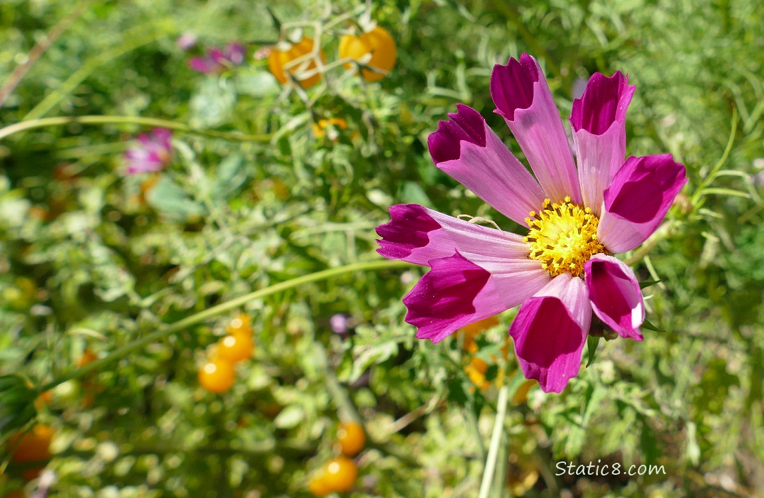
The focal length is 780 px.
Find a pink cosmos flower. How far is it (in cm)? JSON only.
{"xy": [549, 218], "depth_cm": 18.9}
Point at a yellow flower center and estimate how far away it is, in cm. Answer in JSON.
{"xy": [563, 237], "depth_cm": 18.3}
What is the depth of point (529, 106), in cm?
18.0
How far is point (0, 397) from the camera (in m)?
0.213
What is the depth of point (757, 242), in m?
0.255
